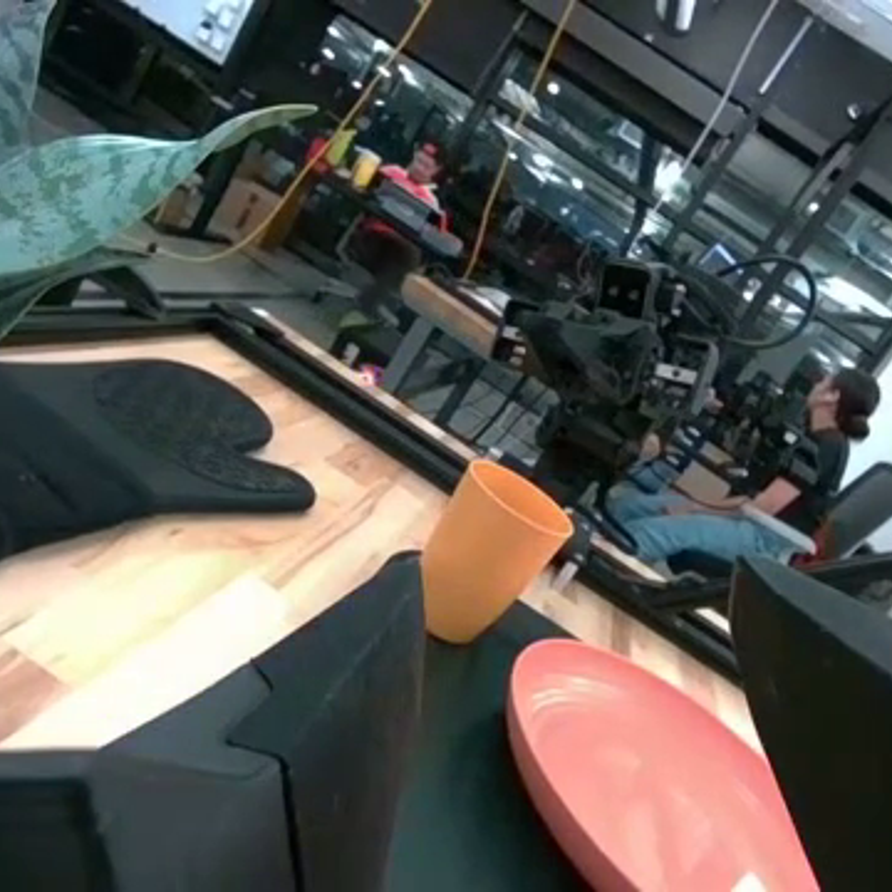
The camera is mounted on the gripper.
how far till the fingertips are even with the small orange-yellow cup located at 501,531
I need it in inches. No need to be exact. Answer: 14in
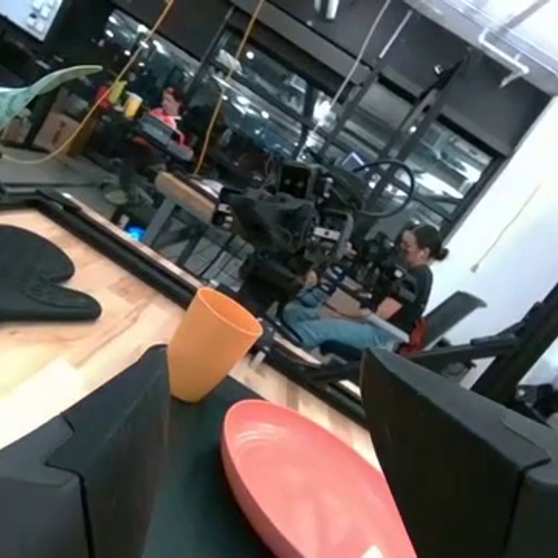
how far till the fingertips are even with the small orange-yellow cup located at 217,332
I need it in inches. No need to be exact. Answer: 14in
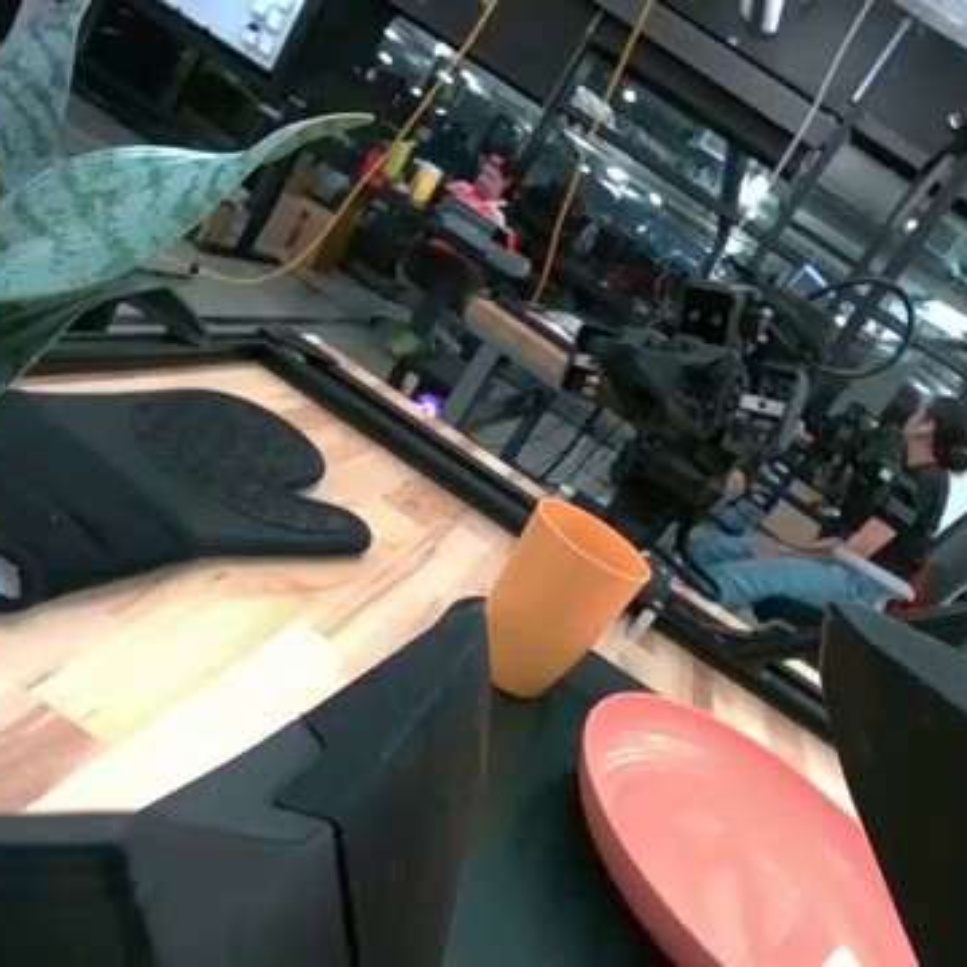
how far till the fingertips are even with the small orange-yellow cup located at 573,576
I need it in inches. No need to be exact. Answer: 14in
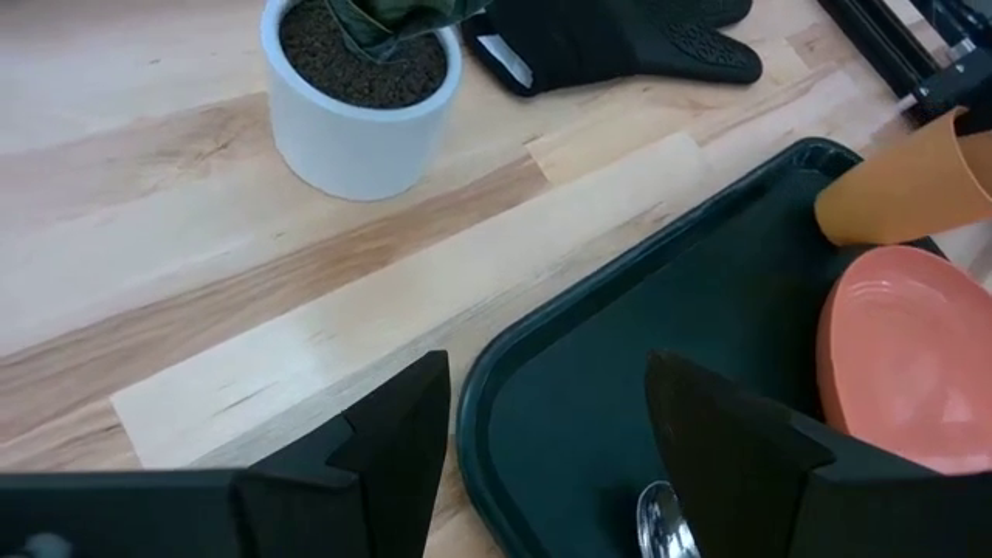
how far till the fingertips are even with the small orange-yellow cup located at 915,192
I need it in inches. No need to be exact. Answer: 10in
